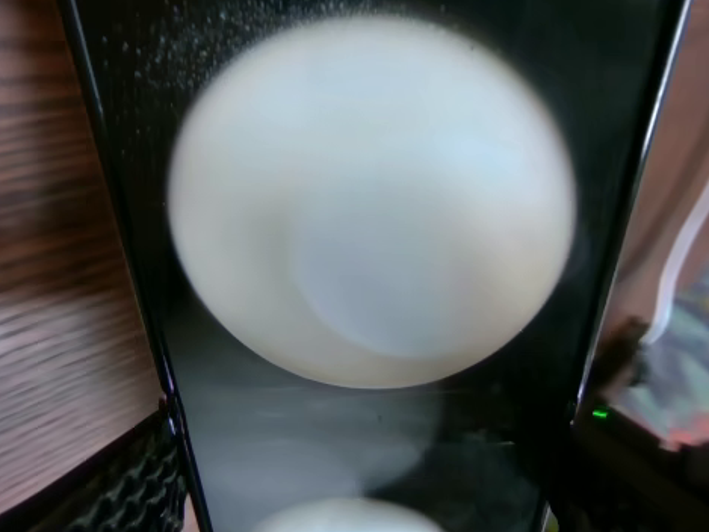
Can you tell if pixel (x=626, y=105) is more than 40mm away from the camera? Yes
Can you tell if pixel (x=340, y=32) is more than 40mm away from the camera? Yes
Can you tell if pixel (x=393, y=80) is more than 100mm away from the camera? No
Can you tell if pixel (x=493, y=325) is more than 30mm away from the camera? Yes
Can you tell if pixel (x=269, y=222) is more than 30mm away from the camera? Yes
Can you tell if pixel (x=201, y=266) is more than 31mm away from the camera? Yes
